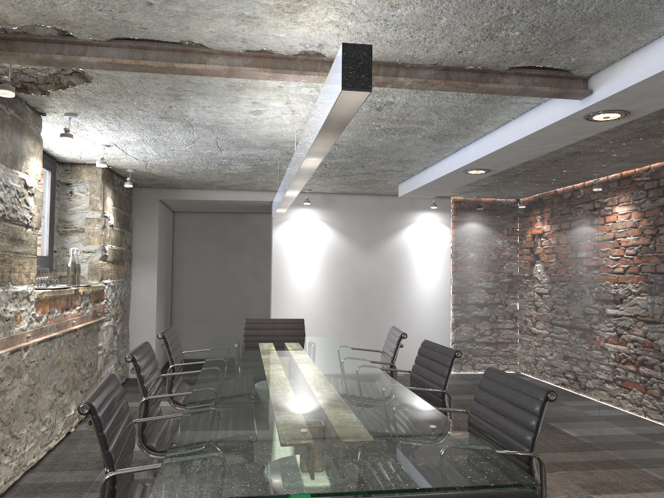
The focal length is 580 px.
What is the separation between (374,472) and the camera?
143 centimetres

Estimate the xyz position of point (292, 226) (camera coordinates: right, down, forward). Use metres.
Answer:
(-0.46, -0.26, 6.76)

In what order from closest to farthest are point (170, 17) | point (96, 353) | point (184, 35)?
point (170, 17), point (184, 35), point (96, 353)

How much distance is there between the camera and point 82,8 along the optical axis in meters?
2.09

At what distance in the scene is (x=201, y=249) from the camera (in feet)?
26.0

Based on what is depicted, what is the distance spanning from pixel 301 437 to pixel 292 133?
258cm

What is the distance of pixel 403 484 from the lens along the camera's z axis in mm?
1354

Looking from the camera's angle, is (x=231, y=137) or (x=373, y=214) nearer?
(x=231, y=137)

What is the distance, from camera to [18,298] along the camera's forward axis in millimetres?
3201

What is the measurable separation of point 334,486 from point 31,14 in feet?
6.51

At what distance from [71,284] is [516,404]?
3620mm

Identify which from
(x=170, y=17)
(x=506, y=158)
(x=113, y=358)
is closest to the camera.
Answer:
(x=170, y=17)

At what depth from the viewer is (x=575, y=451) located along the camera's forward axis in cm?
394

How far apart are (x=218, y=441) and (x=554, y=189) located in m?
3.87

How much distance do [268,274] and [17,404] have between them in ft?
16.3

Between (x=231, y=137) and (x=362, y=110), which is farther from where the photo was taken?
(x=231, y=137)

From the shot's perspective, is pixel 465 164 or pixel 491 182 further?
pixel 491 182

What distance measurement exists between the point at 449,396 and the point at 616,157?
89.5 inches

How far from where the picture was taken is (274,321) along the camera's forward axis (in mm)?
4528

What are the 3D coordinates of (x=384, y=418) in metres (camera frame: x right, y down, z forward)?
(0.18, 0.58, 1.96)

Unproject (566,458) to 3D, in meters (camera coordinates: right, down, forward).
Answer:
(1.54, 1.38, 3.78)

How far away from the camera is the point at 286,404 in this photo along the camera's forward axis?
2.15 m

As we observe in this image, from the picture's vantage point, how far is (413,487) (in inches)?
52.5
